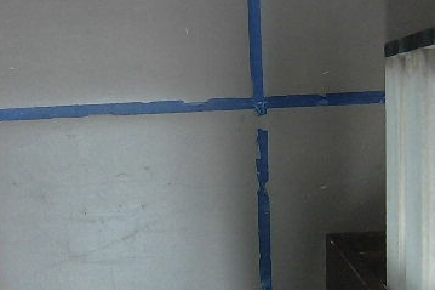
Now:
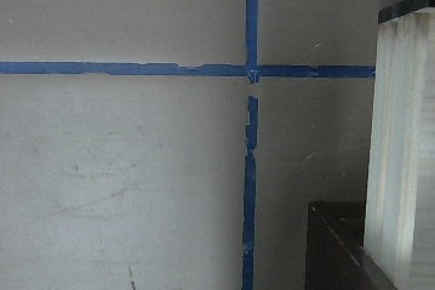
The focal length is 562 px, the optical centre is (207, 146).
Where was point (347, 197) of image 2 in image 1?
[366, 226]
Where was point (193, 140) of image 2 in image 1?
[202, 177]
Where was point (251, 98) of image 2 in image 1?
[260, 131]
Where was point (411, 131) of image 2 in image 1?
[429, 169]
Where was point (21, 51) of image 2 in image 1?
[23, 98]
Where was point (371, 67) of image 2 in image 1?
[381, 94]
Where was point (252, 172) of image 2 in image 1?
[265, 207]
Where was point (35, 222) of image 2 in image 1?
[46, 270]
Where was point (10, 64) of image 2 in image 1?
[12, 112]
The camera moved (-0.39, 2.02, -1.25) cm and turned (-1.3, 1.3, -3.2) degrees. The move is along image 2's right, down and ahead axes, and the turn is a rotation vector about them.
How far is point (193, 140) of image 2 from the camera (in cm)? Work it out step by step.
In image 1: (202, 177)
Lens distortion: small
Corrected for the turn = (202, 177) rotated by (1.3, -1.3, 3.2) degrees = (188, 164)
Parallax in y = 164 - 140 = 24 px
Pixels from centre = 164 - 146 = 18 px
Depth = (focal length * move down - pixels from centre * move ahead) / parallax = (562 * 2.02 - 18 * (-1.25)) / 24 = (1135.24 - (-22.5)) / 24 = 1157.74 / 24 = 48.2 cm
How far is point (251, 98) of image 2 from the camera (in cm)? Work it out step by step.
In image 1: (260, 131)
Lens distortion: small
Corrected for the turn = (260, 131) rotated by (1.3, -1.3, 3.2) degrees = (248, 121)
Parallax in y = 121 - 98 = 23 px
Pixels from centre = 121 - 146 = -25 px
Depth = (focal length * move down - pixels from centre * move ahead) / parallax = (562 * 2.02 - (-25) * (-1.25)) / 23 = (1135.24 - 31.25) / 23 = 1103.99 / 23 = 48.0 cm
